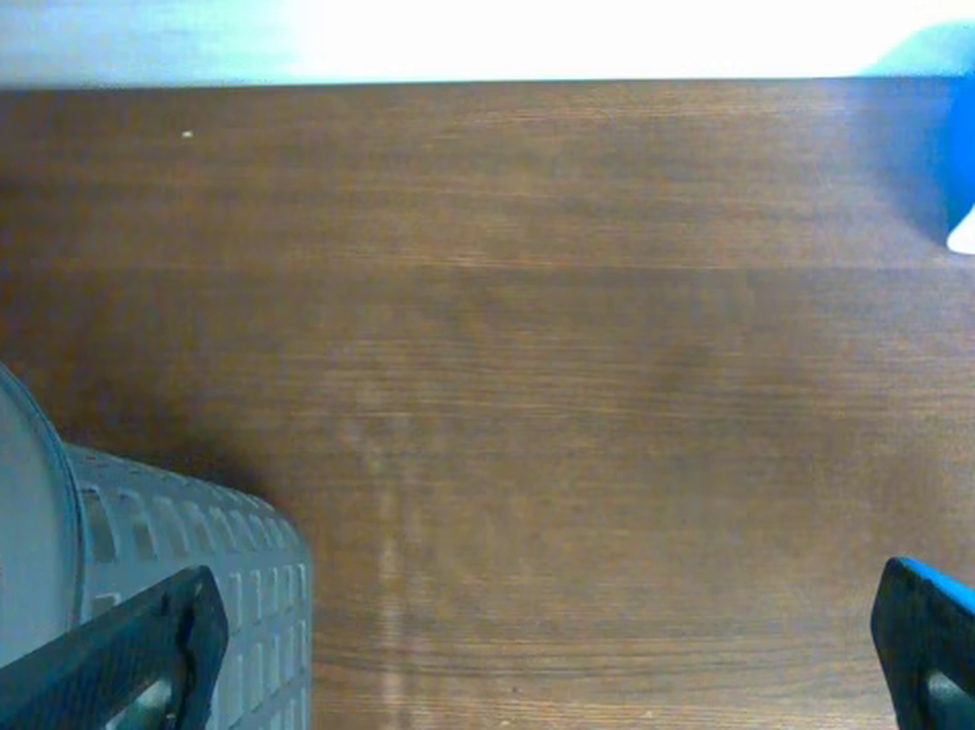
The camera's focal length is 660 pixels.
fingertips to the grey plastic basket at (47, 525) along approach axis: 6.1 centimeters
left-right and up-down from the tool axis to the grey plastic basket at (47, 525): 12.8 centimeters left and 3.8 centimeters down
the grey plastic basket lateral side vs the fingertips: left
